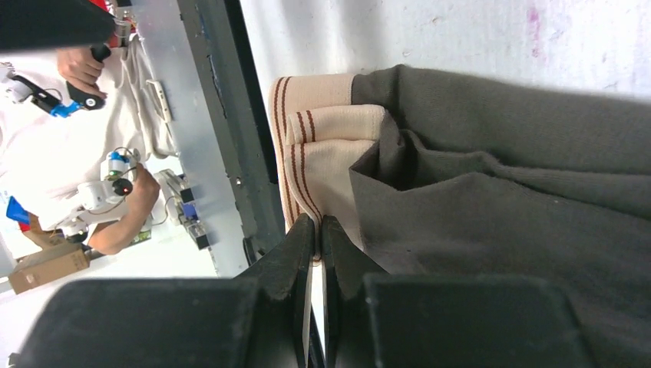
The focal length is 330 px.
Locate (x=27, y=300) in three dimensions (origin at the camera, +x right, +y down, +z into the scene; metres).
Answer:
(-1.564, 0.621, 1.741)

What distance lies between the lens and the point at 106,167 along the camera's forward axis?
95.8 cm

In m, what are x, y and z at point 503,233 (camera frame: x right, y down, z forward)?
(0.054, 0.015, 0.099)

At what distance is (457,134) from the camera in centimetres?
11.1

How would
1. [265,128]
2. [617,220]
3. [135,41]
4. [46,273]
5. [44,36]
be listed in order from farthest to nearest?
[46,273]
[135,41]
[265,128]
[44,36]
[617,220]

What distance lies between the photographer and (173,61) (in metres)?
0.484

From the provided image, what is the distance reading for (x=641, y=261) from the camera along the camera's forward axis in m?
0.076

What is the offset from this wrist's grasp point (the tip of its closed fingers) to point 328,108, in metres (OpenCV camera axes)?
(0.005, -0.046, -0.024)

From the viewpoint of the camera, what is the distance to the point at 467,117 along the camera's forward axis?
106 mm

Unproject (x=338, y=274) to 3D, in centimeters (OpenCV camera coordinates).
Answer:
(0.4, 2.3, 8.3)

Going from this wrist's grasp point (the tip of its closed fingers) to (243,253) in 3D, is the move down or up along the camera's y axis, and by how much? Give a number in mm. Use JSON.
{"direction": "down", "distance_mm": 82}

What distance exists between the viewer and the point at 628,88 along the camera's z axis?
0.074 meters

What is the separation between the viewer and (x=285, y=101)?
133 mm

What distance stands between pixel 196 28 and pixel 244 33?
0.101 meters

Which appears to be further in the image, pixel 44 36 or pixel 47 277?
pixel 47 277

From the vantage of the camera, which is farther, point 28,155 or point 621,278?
point 28,155

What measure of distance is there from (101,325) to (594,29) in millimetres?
106

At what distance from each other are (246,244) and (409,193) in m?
0.341

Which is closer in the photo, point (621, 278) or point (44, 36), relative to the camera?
point (621, 278)

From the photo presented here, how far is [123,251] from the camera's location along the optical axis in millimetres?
1993

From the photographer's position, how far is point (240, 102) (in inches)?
11.69

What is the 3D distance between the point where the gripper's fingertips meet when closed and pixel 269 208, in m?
0.176

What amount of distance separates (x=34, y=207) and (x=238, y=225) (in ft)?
3.047

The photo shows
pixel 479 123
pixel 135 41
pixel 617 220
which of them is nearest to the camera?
pixel 617 220

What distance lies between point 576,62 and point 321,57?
0.378ft

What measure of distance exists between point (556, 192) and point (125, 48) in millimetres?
1133

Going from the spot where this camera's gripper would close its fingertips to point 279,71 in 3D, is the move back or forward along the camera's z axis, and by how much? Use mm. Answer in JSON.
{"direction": "forward", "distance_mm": 65}
